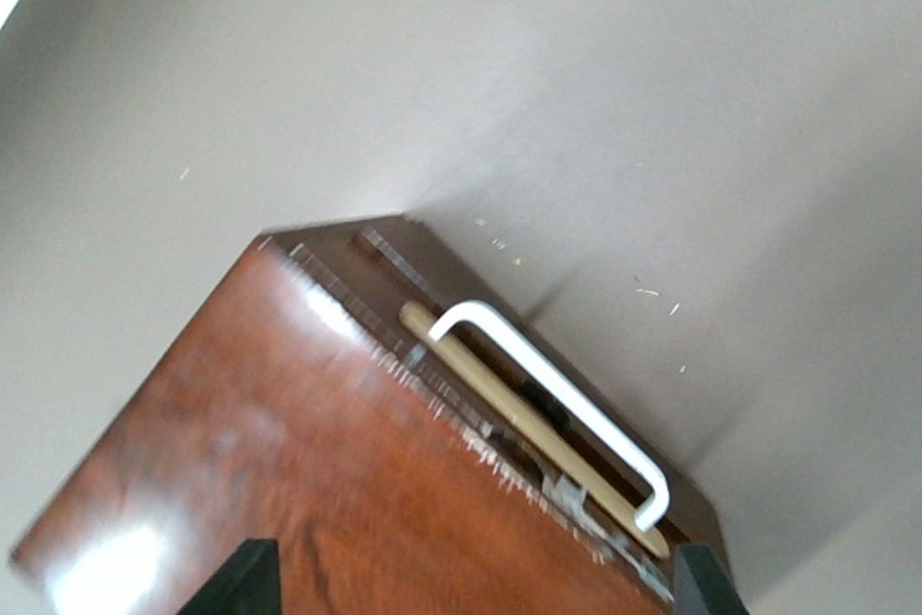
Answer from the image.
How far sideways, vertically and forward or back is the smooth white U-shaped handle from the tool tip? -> About 0.015 metres to the left, 0.039 metres up and 0.207 metres forward.
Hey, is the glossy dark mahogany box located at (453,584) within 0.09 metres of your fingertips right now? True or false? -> False.
